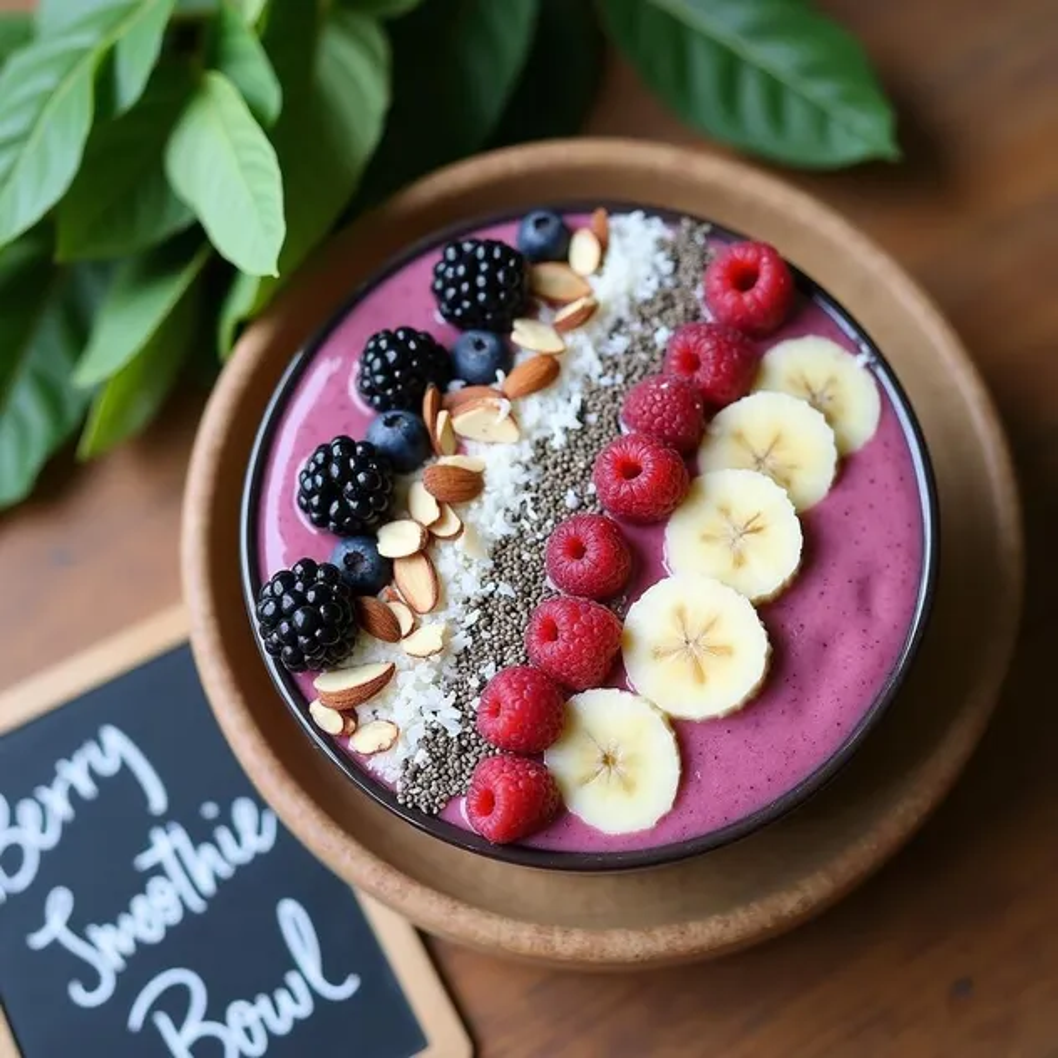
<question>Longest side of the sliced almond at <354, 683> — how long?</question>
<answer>1.8 cm</answer>
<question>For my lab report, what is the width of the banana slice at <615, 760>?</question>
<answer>3.2 cm</answer>
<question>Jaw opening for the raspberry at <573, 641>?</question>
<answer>2.1 cm</answer>
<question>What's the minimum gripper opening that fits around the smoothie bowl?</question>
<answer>15.0 cm</answer>
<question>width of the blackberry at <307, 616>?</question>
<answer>2.2 cm</answer>
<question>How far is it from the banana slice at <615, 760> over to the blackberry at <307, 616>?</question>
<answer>7.5 cm</answer>
